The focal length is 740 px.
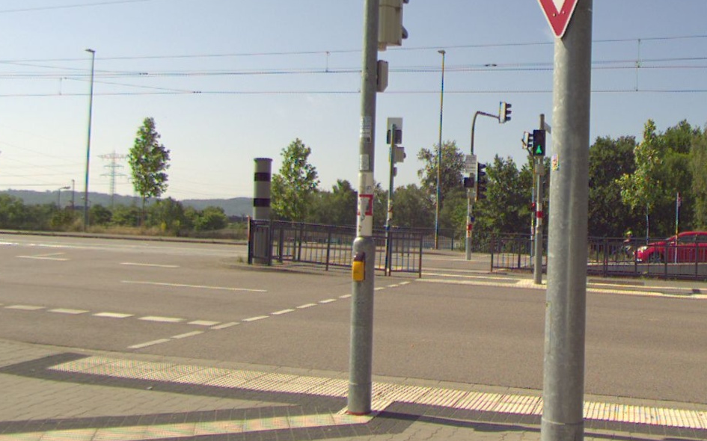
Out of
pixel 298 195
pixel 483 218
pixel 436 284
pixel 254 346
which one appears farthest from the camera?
pixel 483 218

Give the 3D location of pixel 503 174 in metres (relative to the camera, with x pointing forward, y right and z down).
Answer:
(69.03, 14.37, -4.22)

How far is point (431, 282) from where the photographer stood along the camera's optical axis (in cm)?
1425

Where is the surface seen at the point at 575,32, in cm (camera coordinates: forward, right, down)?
(419, 131, -106)

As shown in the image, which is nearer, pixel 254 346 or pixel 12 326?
pixel 254 346

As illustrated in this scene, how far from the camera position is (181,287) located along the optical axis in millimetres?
12386

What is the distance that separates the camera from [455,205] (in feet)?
254

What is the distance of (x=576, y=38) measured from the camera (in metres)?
4.24

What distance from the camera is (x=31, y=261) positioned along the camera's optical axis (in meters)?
16.5

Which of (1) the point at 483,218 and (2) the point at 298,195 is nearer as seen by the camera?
(2) the point at 298,195

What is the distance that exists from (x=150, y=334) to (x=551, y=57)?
568 cm

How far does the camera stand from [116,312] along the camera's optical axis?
972 centimetres

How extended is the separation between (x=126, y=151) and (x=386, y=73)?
171 feet

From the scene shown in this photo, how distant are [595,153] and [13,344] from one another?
65757 millimetres

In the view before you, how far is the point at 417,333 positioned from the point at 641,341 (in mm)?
2635

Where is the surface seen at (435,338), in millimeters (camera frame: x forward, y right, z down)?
(8210, 927, 1273)

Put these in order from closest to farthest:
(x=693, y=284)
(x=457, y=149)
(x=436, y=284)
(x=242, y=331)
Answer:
(x=242, y=331) < (x=436, y=284) < (x=693, y=284) < (x=457, y=149)

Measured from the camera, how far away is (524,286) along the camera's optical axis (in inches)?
552

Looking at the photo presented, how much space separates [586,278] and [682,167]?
59562 millimetres

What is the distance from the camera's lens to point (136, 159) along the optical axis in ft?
181

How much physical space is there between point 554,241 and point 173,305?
7340mm

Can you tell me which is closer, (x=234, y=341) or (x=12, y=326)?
(x=234, y=341)

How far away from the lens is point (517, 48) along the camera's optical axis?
4363 millimetres
